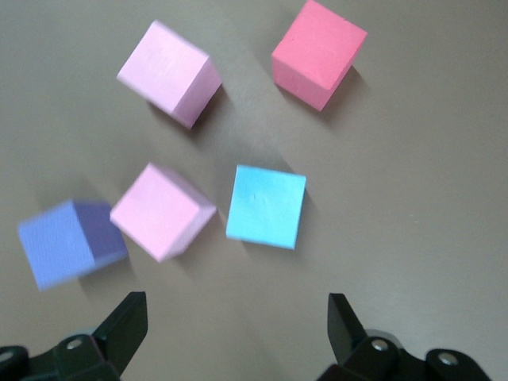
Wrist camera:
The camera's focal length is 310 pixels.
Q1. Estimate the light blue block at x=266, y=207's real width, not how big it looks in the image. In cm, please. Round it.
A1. about 6 centimetres

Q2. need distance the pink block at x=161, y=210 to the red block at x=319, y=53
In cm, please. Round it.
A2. about 19 centimetres

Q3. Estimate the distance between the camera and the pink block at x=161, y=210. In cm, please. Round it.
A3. about 27 centimetres

